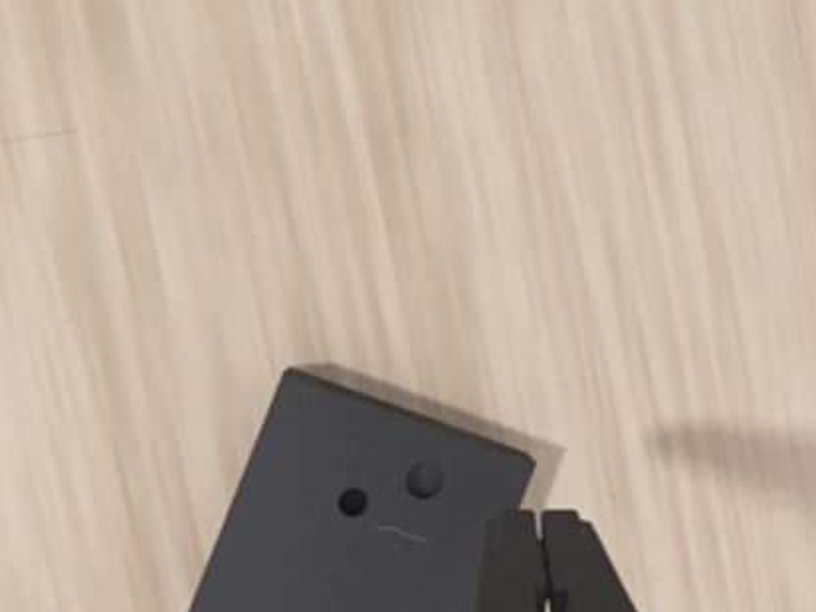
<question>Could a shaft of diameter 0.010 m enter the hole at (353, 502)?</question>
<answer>No</answer>
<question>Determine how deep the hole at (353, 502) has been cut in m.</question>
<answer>0.008</answer>
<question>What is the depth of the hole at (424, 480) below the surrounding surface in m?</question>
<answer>0.003</answer>
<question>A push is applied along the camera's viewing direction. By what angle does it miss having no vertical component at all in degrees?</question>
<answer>87</answer>
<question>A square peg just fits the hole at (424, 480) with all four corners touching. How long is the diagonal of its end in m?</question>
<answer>0.008</answer>
